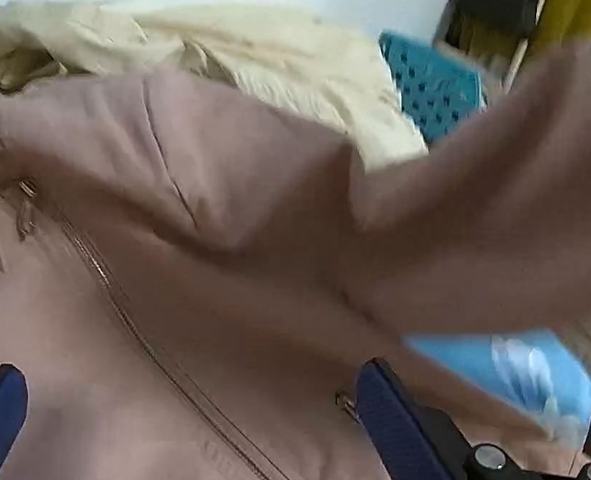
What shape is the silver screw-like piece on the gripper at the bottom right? Round
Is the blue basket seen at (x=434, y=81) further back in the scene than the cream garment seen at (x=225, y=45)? yep
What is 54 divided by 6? 9
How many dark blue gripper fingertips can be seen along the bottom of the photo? Two
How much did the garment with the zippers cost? Can't tell from the photo
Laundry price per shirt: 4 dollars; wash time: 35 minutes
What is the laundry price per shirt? 4 dollars
